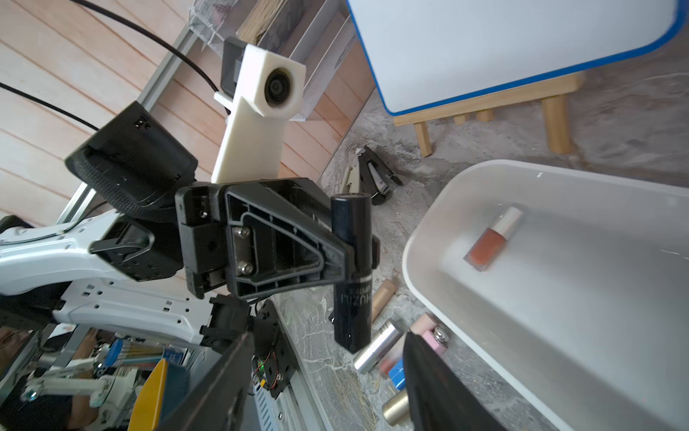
(1) How far is the point at column 279, row 331 away from the white storage box at column 559, row 298, in metres?
Solution: 0.44 metres
(2) Which is the closer of the two, the point at column 522, row 266 or the point at column 142, row 96?
Solution: the point at column 522, row 266
(3) Find the difference in distance from the camera, the white storage box at column 559, row 298 versus the point at column 242, row 211. (in metres)
Solution: 0.08 metres
